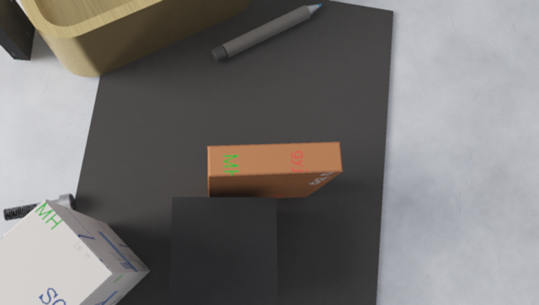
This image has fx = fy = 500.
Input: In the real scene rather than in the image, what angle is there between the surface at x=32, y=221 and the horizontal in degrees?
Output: Approximately 0°
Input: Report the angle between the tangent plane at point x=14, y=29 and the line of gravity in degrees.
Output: Approximately 0°
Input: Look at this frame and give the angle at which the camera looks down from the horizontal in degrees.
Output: Approximately 75°
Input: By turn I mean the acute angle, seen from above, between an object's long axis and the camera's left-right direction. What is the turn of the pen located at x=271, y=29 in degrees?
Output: Approximately 30°
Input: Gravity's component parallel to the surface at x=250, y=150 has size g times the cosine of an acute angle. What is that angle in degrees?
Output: Approximately 90°
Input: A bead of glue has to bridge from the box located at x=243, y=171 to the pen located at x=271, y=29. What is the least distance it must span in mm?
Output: Approximately 82 millimetres
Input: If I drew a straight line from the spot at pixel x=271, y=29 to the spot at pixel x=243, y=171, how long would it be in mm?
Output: Approximately 150 millimetres
